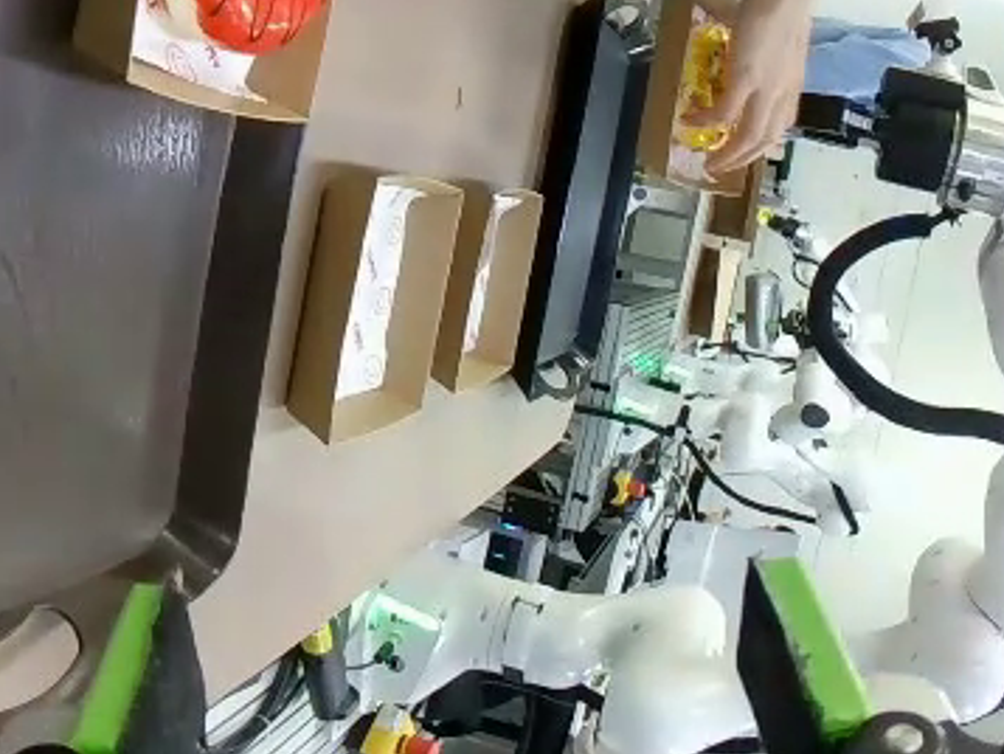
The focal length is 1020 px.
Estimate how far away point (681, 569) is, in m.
2.883
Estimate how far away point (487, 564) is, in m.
2.905
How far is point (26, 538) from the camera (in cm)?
34.7
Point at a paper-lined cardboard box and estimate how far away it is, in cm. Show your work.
Pixel: (490, 229)
Edge pixels: (470, 386), (505, 190)
Size in the image = sqrt((505 - 470)^2 + (386 - 190)^2) = 199 px
Real size: about 15.4 cm
Depth = focal length * real size / size in the image = 1020 * 15.4 / 199 = 78.9 cm
